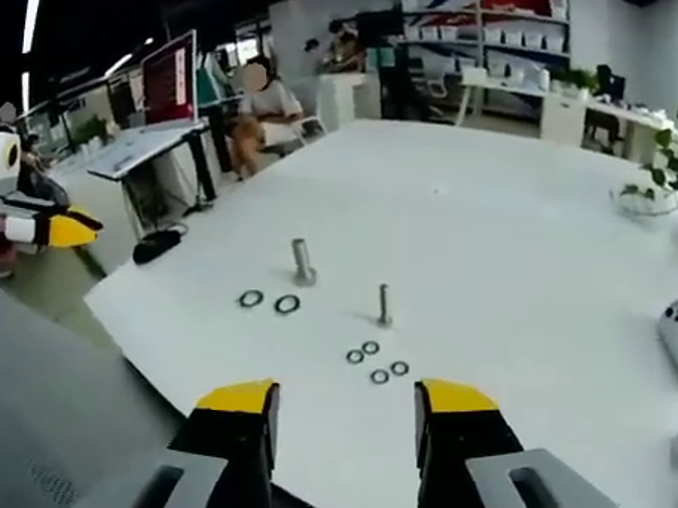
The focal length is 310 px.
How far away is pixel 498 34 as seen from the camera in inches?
142.43

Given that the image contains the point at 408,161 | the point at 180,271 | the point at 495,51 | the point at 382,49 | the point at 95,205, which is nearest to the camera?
the point at 180,271

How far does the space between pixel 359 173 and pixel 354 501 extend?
0.671 meters

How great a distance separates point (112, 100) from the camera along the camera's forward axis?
3.610 metres

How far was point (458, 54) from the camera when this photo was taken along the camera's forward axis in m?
4.150

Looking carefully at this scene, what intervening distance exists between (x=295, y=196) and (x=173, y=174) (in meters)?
1.868

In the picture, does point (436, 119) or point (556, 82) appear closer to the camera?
point (556, 82)

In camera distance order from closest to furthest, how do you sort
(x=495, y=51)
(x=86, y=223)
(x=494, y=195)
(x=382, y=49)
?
(x=86, y=223)
(x=494, y=195)
(x=382, y=49)
(x=495, y=51)

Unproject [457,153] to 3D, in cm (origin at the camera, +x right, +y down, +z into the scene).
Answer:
(32.8, -27.5, 79.8)

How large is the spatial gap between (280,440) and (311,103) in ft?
8.582

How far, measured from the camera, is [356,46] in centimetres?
356.3

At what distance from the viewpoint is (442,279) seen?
1.328 ft

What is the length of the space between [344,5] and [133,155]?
5.793 m

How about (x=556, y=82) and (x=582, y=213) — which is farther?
(x=556, y=82)

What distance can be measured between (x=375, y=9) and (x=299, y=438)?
6114 millimetres

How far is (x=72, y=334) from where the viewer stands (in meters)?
0.380

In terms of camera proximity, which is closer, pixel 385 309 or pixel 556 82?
pixel 385 309

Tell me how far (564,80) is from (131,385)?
3688mm

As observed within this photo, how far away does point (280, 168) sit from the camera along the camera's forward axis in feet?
2.727

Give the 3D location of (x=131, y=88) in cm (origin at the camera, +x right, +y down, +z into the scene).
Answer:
(-329.8, -261.8, 369.3)

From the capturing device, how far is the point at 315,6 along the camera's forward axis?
14.983ft

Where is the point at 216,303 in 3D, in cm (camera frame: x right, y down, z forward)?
(-17.2, 7.1, 41.6)

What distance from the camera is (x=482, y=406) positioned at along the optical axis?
0.084 metres
